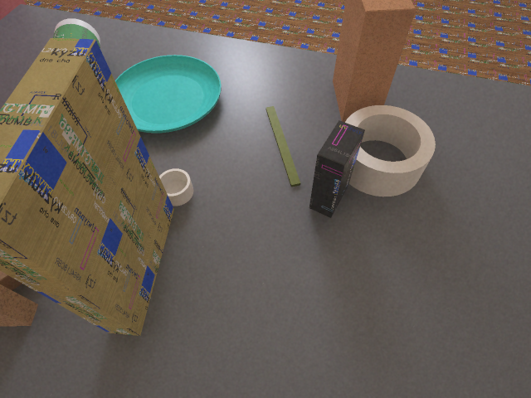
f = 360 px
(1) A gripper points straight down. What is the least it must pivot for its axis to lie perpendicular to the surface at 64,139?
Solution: 90°
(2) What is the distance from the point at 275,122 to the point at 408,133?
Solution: 177 millimetres
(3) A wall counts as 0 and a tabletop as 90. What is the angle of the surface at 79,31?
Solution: 59°
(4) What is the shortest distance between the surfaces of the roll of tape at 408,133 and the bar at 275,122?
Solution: 54 millimetres
